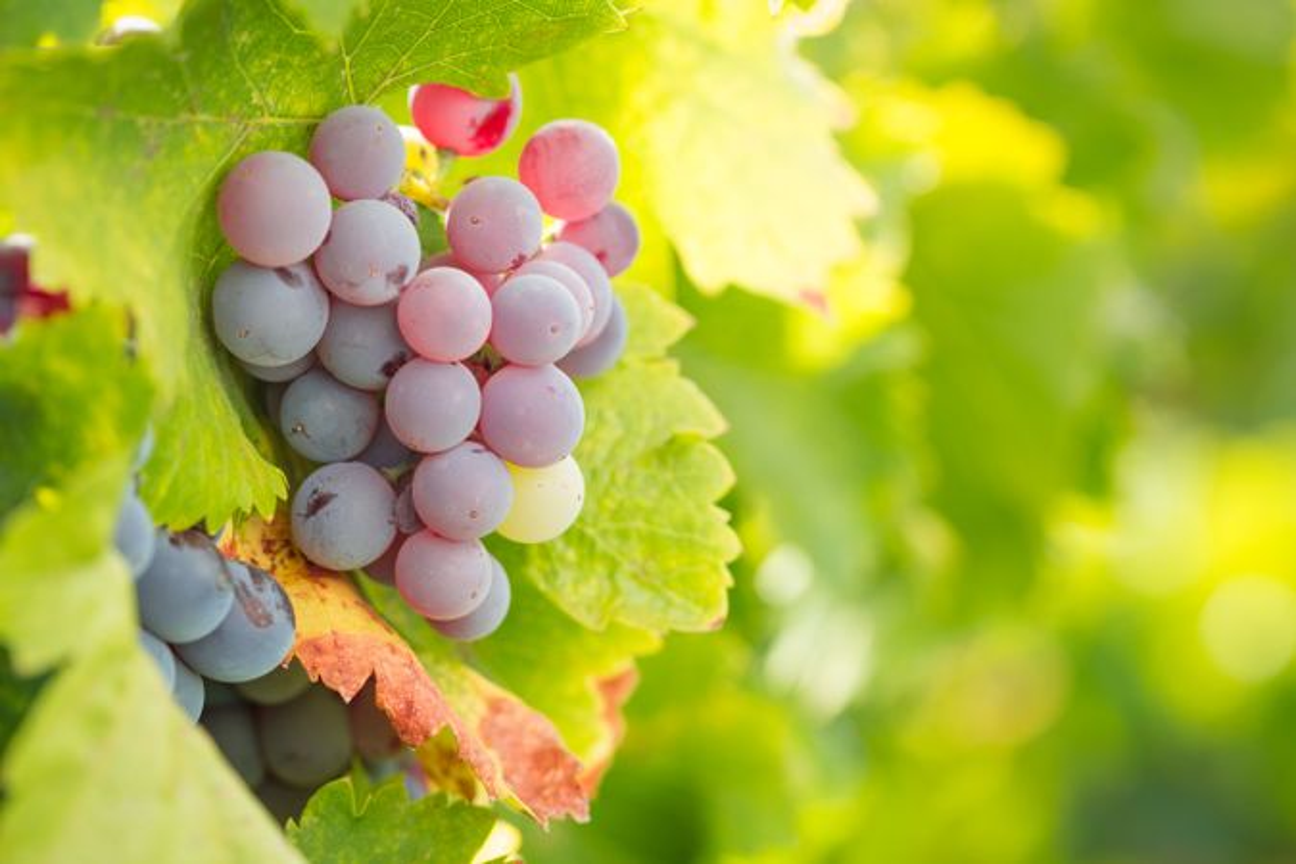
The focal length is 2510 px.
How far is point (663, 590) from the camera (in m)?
0.372
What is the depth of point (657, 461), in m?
0.376
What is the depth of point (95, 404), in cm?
29.3
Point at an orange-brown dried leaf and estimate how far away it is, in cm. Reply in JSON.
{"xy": [417, 678], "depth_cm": 34.0}
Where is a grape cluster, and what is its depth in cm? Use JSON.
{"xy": [427, 340], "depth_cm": 33.4}
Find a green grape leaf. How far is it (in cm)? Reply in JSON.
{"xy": [644, 494], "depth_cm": 37.5}
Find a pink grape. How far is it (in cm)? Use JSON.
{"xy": [269, 312], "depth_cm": 32.3}
